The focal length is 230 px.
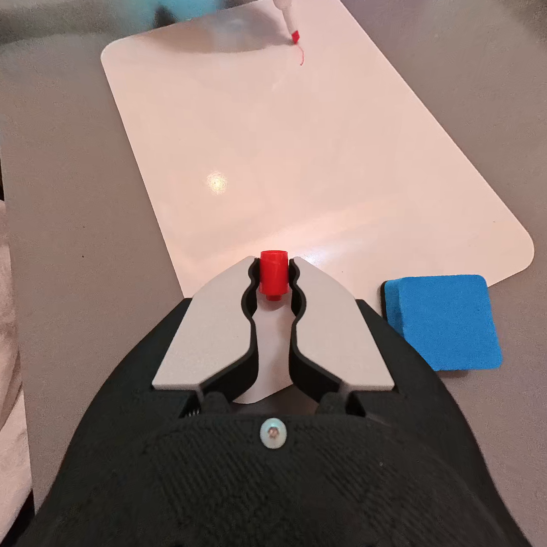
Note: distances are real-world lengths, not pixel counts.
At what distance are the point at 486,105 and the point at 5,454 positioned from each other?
0.467m

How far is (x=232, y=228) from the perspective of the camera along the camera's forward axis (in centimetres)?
15.9

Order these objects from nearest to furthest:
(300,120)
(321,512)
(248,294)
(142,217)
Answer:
(321,512) → (248,294) → (142,217) → (300,120)

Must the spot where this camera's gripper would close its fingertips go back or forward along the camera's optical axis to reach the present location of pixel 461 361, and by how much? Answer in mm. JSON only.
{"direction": "back", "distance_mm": 26}

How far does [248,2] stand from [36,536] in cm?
36.2

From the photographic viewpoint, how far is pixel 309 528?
3.8cm

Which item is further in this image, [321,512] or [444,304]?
[444,304]

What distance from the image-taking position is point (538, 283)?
151mm

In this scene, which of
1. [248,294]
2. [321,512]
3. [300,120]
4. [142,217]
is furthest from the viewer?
[300,120]

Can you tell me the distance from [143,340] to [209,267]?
8.0 cm

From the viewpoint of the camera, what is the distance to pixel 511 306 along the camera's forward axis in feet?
0.481

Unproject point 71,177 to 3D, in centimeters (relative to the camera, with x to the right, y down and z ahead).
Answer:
(-15.0, -7.2, 17.1)

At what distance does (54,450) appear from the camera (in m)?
0.124

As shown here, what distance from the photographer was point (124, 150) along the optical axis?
6.97 inches

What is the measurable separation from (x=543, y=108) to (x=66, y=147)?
0.387 metres

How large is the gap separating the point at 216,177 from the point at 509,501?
25.7 centimetres

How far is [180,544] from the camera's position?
3.7 centimetres

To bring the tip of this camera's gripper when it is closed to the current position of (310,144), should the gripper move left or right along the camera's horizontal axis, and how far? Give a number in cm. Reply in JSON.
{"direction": "right", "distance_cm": 2.9}

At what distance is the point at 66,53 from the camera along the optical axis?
0.205m

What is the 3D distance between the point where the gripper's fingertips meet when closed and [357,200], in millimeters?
78

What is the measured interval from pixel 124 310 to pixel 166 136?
13.7cm

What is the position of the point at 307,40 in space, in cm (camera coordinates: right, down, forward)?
(3.1, -21.4, 21.1)

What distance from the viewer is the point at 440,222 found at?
0.529ft

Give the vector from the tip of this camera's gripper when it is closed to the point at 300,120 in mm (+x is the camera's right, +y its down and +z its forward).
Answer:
(22, -116, 40)

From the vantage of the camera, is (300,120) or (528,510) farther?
(300,120)

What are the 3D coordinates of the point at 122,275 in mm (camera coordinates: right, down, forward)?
(-99, 1, 151)

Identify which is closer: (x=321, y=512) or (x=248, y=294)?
(x=321, y=512)
